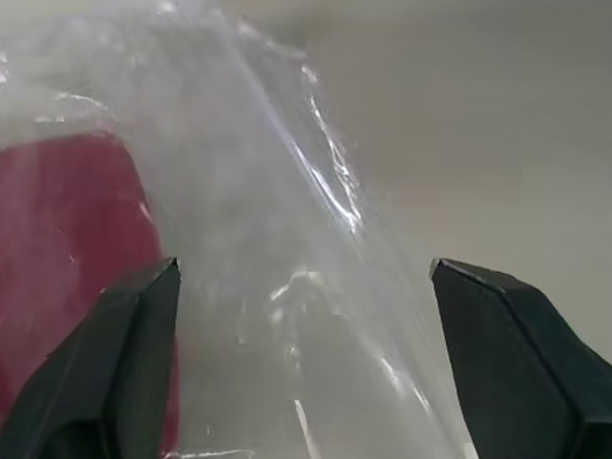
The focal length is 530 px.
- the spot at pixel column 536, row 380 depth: 6.7 centimetres
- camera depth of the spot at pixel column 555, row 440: 6.4 centimetres
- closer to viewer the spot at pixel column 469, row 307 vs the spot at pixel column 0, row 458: The spot at pixel column 0, row 458
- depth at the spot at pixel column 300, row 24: 17.2 centimetres
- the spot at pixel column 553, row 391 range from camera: 6.5 centimetres
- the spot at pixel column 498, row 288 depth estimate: 8.0 centimetres
